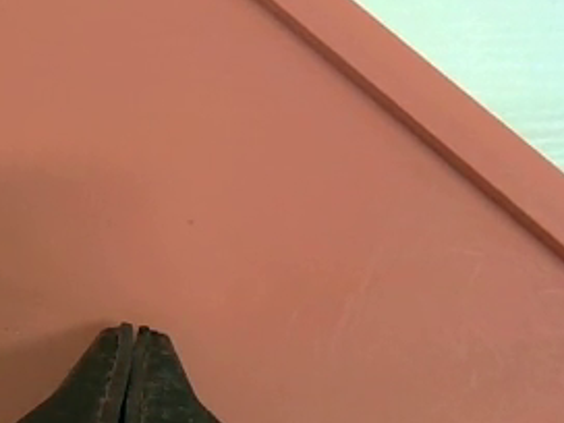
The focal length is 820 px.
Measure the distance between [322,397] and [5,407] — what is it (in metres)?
0.062

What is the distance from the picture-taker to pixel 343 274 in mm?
158

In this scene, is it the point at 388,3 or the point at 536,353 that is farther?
the point at 388,3

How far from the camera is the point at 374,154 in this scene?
0.162 meters

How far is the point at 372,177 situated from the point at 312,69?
0.080 ft

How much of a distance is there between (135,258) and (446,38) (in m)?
0.195

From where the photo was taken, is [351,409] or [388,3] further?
[388,3]

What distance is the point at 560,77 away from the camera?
0.315 m

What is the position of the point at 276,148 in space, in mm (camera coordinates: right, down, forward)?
(-1, -12, 160)

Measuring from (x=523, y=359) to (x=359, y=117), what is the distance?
0.182 feet

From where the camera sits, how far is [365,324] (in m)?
0.157

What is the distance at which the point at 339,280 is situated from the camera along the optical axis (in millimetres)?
158

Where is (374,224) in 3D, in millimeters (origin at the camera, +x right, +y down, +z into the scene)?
(17, 3, 160)

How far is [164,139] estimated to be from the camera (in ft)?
0.522

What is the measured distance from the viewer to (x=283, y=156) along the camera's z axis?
16.0 centimetres

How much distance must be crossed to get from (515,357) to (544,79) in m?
0.181

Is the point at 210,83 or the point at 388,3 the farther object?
the point at 388,3

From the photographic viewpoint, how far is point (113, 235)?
0.156 metres

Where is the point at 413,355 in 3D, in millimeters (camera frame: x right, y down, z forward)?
(24, 27, 157)

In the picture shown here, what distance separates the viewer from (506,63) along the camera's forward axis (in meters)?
0.314

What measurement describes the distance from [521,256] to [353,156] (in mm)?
37
